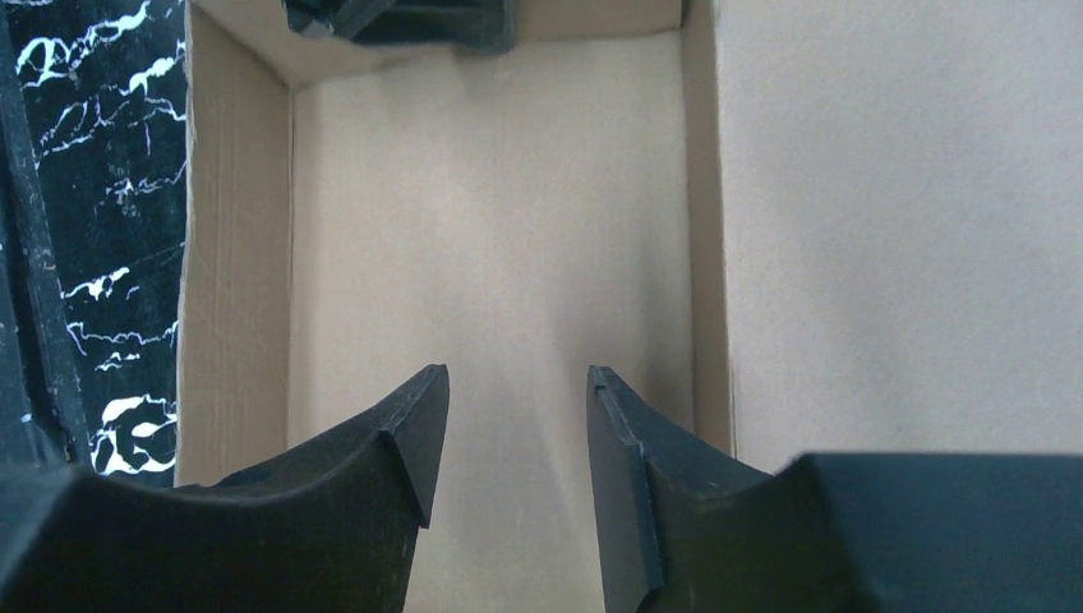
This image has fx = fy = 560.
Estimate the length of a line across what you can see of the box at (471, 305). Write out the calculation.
True span: about 20.4 cm
Endpoints: (183, 305), (723, 305)
Span in the image = 723 - 183 = 540 px
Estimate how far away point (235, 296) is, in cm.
22.5
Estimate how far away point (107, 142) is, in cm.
28.5
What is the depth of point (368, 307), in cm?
24.4
